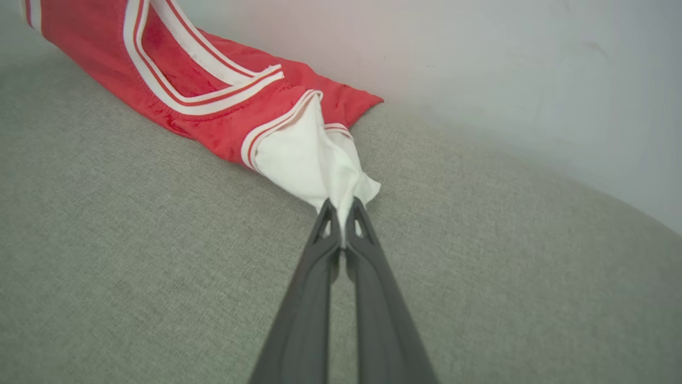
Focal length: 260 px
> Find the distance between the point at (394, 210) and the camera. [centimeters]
Approx. 20.6 cm
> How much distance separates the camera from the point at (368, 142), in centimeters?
Approx. 24.8 cm
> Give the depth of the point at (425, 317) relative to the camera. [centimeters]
Approx. 16.5 cm
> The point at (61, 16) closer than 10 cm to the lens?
No
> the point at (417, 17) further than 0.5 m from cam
No
